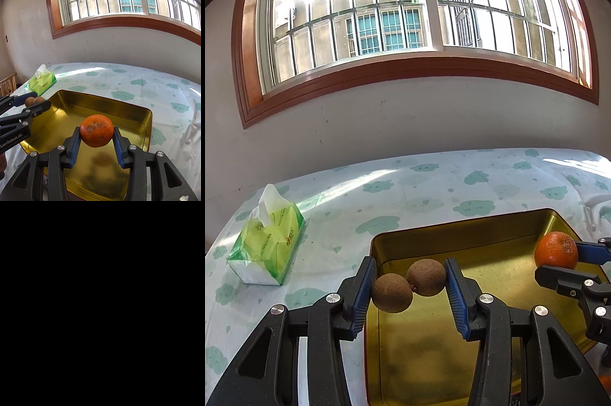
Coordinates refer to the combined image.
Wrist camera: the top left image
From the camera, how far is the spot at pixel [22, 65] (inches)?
Roughly 49.2 in.

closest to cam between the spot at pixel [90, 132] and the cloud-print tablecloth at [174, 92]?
Closer: the spot at pixel [90, 132]

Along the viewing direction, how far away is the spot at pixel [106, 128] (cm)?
It's 10.1 cm away.

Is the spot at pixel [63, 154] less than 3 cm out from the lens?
no

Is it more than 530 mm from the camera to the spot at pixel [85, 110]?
no

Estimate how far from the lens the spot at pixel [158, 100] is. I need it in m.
Roughly 0.252 m from the viewpoint.

